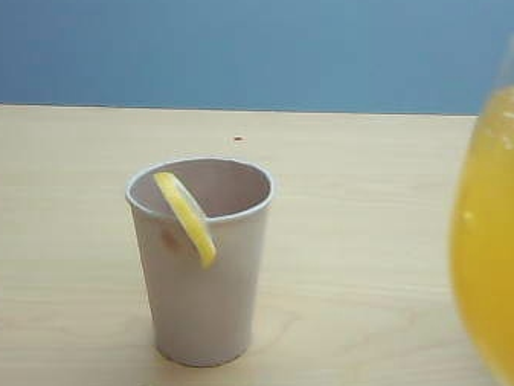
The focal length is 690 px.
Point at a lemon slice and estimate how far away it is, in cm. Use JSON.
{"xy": [188, 214], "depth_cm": 28.8}
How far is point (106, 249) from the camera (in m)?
0.47
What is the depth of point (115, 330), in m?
0.39
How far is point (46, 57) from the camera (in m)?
0.72
